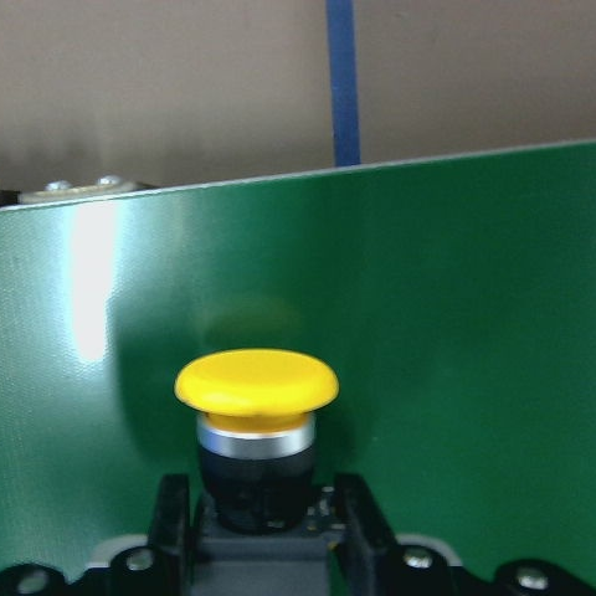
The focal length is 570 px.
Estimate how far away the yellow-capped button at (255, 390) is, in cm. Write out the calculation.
Real size ≈ 4.2 cm
Endpoints: (175, 390), (337, 390)
Apparent size = 337 - 175 = 162 px
Depth = focal length · real size / apparent size = 570 · 4.2 / 162 = 14.8 cm
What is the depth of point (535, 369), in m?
0.164
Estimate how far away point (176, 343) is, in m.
0.163
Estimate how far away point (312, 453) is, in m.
0.148
